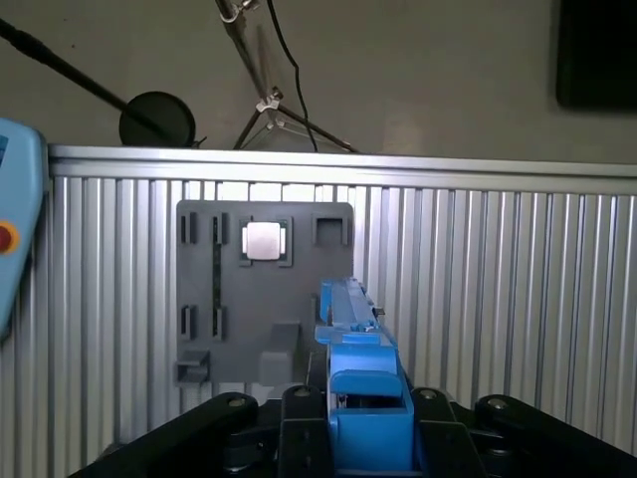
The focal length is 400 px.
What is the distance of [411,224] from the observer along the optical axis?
1.535 ft

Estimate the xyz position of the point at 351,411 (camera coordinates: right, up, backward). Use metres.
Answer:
(0.009, -0.043, -0.102)

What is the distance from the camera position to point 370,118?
125.2 centimetres

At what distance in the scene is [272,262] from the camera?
0.458 meters

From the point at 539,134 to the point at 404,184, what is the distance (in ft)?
3.449

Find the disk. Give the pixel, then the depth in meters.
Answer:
(264, 241), 0.445 meters

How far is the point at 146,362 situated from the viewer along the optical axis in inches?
18.52

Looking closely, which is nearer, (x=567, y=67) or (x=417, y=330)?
(x=417, y=330)

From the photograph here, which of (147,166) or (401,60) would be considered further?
(401,60)

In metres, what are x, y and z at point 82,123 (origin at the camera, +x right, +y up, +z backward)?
(-0.756, 0.388, -1.253)

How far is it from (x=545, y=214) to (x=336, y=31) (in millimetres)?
1025

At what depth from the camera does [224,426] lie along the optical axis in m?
0.099

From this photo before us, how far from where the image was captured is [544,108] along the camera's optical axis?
126.4 cm

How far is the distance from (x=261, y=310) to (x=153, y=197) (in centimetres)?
18.4

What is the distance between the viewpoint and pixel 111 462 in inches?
3.15

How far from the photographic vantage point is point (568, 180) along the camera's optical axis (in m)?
0.472

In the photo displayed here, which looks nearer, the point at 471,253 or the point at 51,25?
the point at 471,253

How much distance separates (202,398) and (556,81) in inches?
55.18
